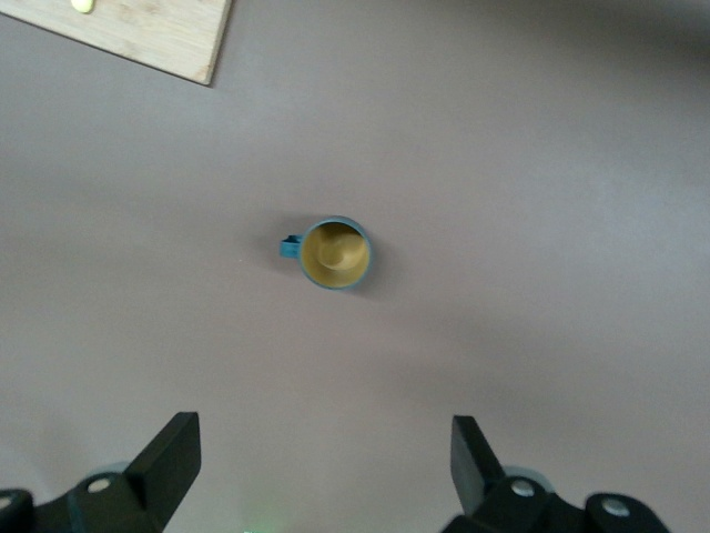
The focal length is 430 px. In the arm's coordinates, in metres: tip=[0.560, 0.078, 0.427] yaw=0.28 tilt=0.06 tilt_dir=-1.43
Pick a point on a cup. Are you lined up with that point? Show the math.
Cup: at (334, 252)
Spot straight below the gripper: (349, 258)
Offset right in the image ≈ -0.020 m
Offset up in the image ≈ 0.008 m
Image right, in the arm's axes = (cos(yaw), sin(yaw)) = (cos(0.28), sin(0.28)) = (0.961, 0.276)
Image up, in the arm's axes = (-sin(yaw), cos(yaw)) = (-0.276, 0.961)
Move = offset right * image right + offset up * image up = -0.020 * (0.961, 0.276) + 0.008 * (-0.276, 0.961) = (-0.021, 0.002) m
Goal = tip + move = (0.560, 0.078) + (-0.021, 0.002) = (0.539, 0.080) m
Distance to move = sqrt((-0.021)^2 + 0.002^2) = 0.021 m
Lined up (within 0.02 m)? 0.021 >= 0.02, so no
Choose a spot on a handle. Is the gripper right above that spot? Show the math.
Handle: at (290, 249)
Spot straight below the gripper: (349, 258)
Offset right in the image ≈ -0.066 m
Offset up in the image ≈ 0.024 m
Image right, in the arm's axes = (cos(yaw), sin(yaw)) = (cos(0.28), sin(0.28)) = (0.961, 0.276)
Image up, in the arm's axes = (-sin(yaw), cos(yaw)) = (-0.276, 0.961)
Move = offset right * image right + offset up * image up = -0.066 * (0.961, 0.276) + 0.024 * (-0.276, 0.961) = (-0.070, 0.005) m
Goal = tip + move = (0.560, 0.078) + (-0.070, 0.005) = (0.490, 0.083) m
Distance to move = sqrt((-0.070)^2 + 0.005^2) = 0.070 m
Lined up (within 0.02 m)? 0.070 >= 0.02, so no
